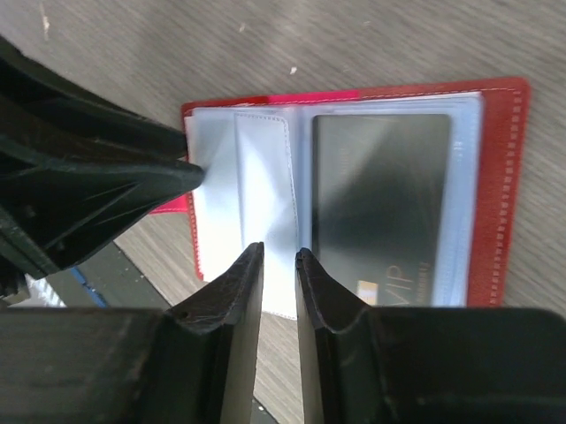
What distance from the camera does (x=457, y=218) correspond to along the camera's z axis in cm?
12.7

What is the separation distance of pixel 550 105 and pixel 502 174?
1.02 inches

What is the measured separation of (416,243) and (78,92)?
14.9 centimetres

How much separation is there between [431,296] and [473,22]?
10.1 cm

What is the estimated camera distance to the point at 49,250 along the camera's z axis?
0.139 meters

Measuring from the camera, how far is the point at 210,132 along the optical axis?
0.175 m

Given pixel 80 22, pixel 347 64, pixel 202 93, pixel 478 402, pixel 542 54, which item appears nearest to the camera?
pixel 478 402

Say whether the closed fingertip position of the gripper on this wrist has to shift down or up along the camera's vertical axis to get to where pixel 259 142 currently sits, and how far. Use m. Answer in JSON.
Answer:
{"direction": "up", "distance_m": 0.050}

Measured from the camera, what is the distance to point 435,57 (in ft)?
0.415

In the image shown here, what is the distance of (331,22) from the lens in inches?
5.60

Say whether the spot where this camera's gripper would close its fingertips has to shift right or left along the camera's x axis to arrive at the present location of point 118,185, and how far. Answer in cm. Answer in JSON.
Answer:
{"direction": "left", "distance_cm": 6.8}

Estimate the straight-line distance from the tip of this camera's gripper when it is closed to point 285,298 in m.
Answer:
0.040

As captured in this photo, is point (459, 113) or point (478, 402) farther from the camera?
point (459, 113)

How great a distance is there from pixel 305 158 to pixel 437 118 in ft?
0.176

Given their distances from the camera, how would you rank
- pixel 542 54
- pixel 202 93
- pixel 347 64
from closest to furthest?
1. pixel 542 54
2. pixel 347 64
3. pixel 202 93

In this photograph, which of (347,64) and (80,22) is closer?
(347,64)

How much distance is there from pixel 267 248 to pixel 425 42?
0.363ft

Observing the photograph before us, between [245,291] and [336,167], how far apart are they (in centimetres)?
7.2

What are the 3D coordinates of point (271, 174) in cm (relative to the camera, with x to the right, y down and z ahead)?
(-0.6, -1.7, 16.1)

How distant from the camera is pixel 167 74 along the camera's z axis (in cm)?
19.2

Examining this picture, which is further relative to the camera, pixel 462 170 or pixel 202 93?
pixel 202 93

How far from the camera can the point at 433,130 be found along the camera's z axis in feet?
0.406

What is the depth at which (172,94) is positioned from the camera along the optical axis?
0.634ft

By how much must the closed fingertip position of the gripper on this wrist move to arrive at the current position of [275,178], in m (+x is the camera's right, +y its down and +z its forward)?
(-0.001, -0.033, 0.011)

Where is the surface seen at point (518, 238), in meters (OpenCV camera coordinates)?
(0.086, 0.010, 0.126)

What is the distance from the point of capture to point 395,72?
0.441 feet

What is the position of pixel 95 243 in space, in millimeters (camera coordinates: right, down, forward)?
(-86, 15, 158)
